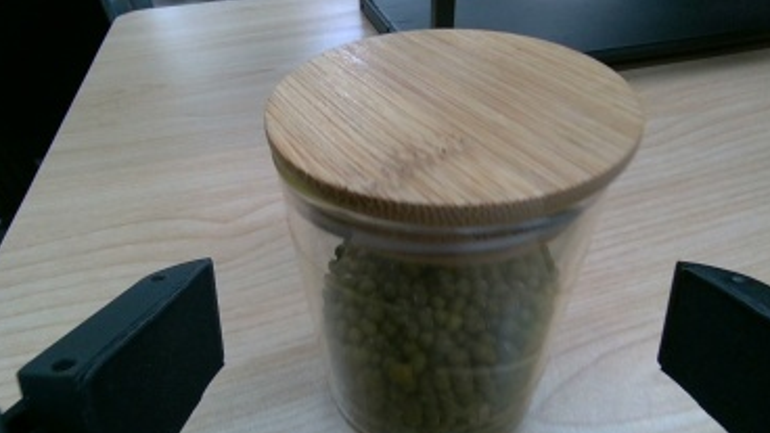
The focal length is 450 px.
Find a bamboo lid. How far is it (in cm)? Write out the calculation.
Position in the image: (442, 126)
Edge pixels: (266, 127), (641, 127)
Size in the image = 641 - 266 = 375 px
True size ≈ 6.2 cm
Distance = focal length · true size / size in the image = 450 · 6.2 / 375 = 7.4 cm
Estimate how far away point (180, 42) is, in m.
0.349
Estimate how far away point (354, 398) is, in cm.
11.3
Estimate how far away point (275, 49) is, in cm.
33.5
